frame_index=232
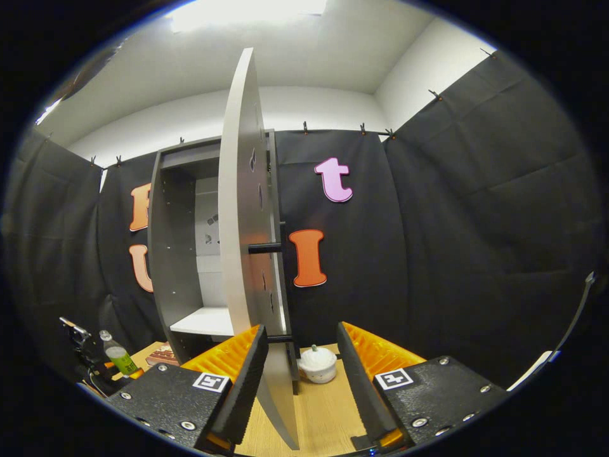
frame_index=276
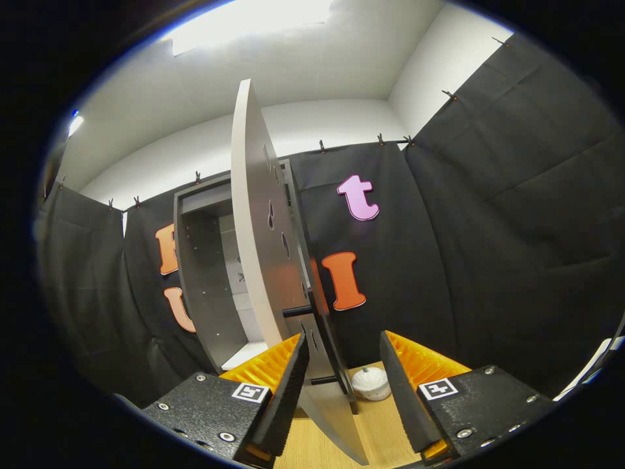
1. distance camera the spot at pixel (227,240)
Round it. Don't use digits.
Seventy-four centimetres.
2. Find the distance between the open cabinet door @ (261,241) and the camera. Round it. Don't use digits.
Eighteen centimetres.
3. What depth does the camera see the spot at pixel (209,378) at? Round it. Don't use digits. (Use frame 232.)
Six centimetres.
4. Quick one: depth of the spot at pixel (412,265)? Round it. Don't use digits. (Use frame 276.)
Ninety centimetres.
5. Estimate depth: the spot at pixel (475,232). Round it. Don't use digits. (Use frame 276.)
Seventy-four centimetres.
